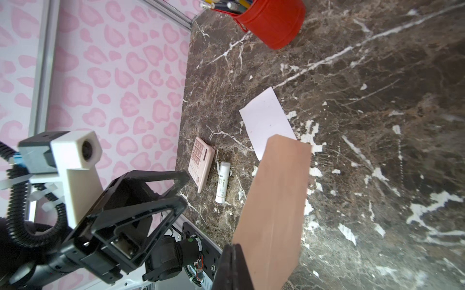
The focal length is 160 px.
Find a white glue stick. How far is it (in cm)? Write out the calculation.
Location: (223, 174)
Endpoints: (219, 203), (225, 162)
Span in the image = sqrt((225 - 219)^2 + (203 - 162)^2) = 41 px
Real span: about 9.9 cm
Distance from the camera = focal length * real span / span in the image = 160 * 9.9 / 41 = 38.6 cm
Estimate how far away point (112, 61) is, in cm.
57.5
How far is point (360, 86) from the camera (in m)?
0.235
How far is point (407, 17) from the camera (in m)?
0.205
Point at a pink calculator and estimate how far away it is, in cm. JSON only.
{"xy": [202, 154], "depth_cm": 48.1}
